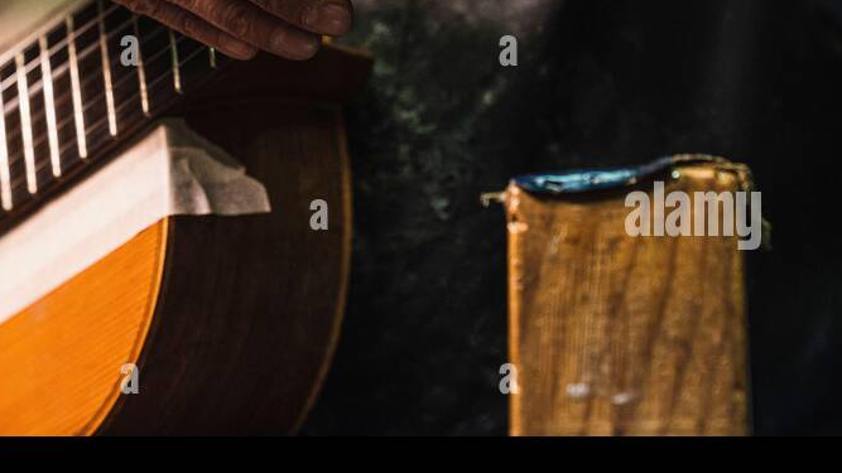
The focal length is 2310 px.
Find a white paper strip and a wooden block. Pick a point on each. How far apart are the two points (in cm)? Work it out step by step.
White paper strip: at (65, 244), depth ≈ 117.6 cm
Wooden block: at (626, 312), depth ≈ 103.2 cm
Offset in the image plane ≈ 26.7 cm
Depth offset = 117.6 - 103.2 = 14.4 cm
Distance = √(offset in the image plane² + depth offset²) = √(26.7² + 14.4²) = 30.3 cm
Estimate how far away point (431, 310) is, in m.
1.220
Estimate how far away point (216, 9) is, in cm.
107.9
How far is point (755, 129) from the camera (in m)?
1.225
